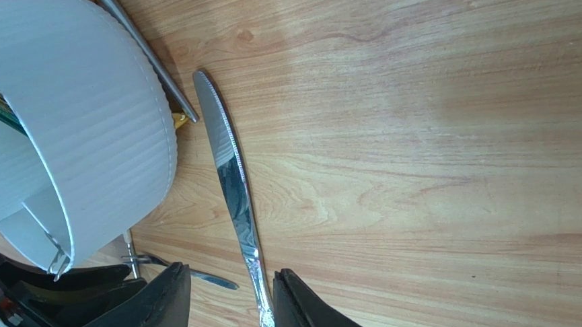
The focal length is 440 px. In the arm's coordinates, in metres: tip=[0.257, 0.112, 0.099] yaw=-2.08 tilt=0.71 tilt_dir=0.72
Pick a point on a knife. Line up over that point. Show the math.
Knife: pixel (232, 195)
Going straight down, the gripper lands at: (350, 164)
Offset right in the picture ≈ -0.069 m
Offset up in the picture ≈ -0.045 m
Picture right, in the arm's axes = (cos(yaw), sin(yaw)) = (cos(-2.08), sin(-2.08)) = (-0.487, -0.873)
Picture up, in the arm's axes = (-sin(yaw), cos(yaw)) = (0.873, -0.487)
Move = offset right × picture right + offset up × picture up = -0.069 × (-0.487, -0.873) + (-0.045) × (0.873, -0.487) = (-0.006, 0.082) m
Goal = tip + move = (0.257, 0.112) + (-0.006, 0.082) = (0.251, 0.194) m
Length of the move = √((-0.006)² + 0.082²) = 0.082 m
Lined up already (within 0.02 m)? 0.082 ≥ 0.02, so no
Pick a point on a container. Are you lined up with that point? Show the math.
Container: pixel (81, 109)
Going straight down, the gripper lands at: (350, 164)
Offset right in the picture ≈ -0.106 m
Offset up in the picture ≈ 0.022 m
Picture right, in the arm's axes = (cos(yaw), sin(yaw)) = (cos(-2.08), sin(-2.08)) = (-0.487, -0.873)
Picture up, in the arm's axes = (-sin(yaw), cos(yaw)) = (0.873, -0.487)
Move = offset right × picture right + offset up × picture up = -0.106 × (-0.487, -0.873) + 0.022 × (0.873, -0.487) = (0.071, 0.082) m
Goal = tip + move = (0.257, 0.112) + (0.071, 0.082) = (0.328, 0.194) m
Length of the move = √(0.071² + 0.082²) = 0.108 m
Lined up (within 0.02 m)? 0.108 ≥ 0.02, so no
